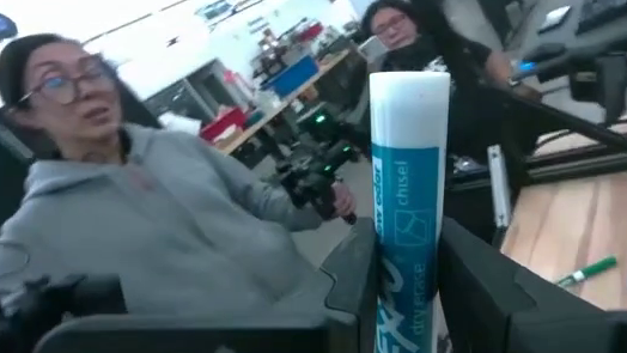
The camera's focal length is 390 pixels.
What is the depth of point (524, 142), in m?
0.76
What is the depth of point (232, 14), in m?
4.46
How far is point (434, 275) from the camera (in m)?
0.09
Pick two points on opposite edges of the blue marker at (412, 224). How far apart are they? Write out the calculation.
Real size ≈ 1.5 cm
Edge pixels: (376, 224), (439, 224)
Size in pixels = 439 - 376 = 63 px
